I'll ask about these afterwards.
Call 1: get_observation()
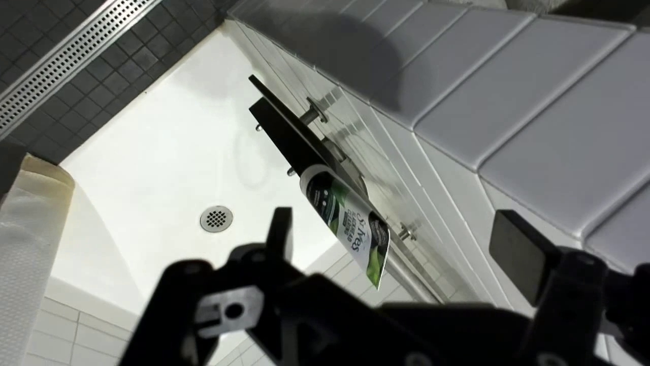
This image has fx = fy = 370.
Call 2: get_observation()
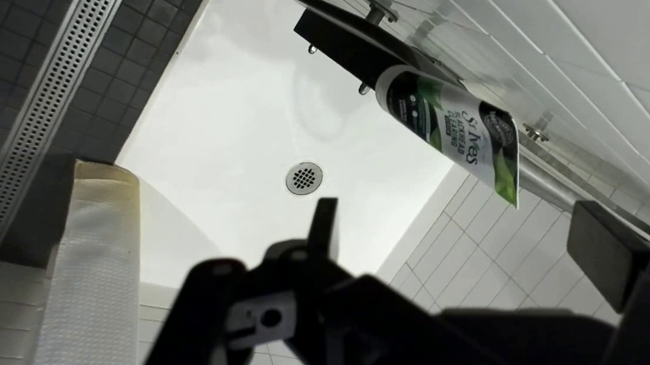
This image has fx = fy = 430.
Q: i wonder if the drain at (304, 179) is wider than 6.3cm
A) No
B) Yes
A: B
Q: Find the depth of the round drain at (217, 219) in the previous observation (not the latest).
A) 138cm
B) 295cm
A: A
